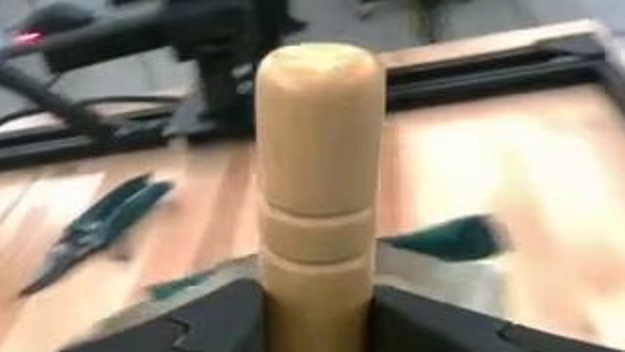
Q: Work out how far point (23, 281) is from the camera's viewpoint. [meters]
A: About 0.519 m.
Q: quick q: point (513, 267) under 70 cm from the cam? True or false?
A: True.
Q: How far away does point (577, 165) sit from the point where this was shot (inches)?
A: About 20.7 in.
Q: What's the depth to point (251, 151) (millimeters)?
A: About 656 mm.
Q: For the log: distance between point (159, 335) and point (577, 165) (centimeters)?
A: About 51.0 cm.
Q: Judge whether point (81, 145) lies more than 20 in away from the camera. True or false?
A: True.
